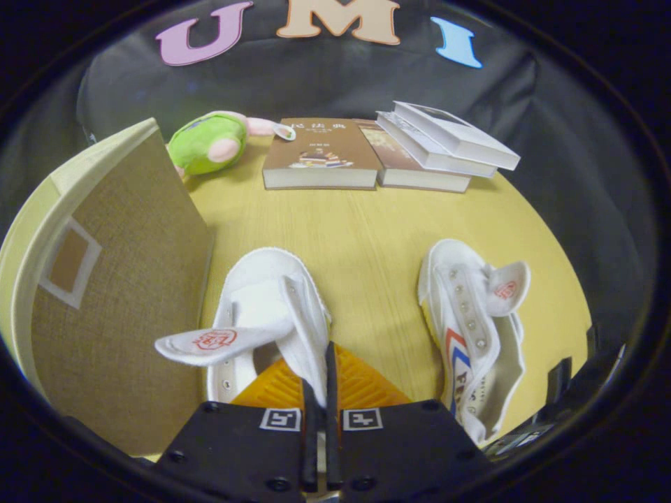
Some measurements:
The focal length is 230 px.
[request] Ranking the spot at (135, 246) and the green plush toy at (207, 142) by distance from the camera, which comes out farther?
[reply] The green plush toy at (207, 142)
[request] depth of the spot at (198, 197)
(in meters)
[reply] Roughly 0.301 m
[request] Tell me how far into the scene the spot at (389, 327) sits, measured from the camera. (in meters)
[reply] Roughly 0.201 m
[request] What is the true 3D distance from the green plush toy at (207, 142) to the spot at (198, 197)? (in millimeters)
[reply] Roughly 100 mm
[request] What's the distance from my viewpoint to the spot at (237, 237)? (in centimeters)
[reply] Roughly 25.7 cm
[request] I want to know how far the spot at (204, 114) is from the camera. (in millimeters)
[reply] Roughly 498 mm
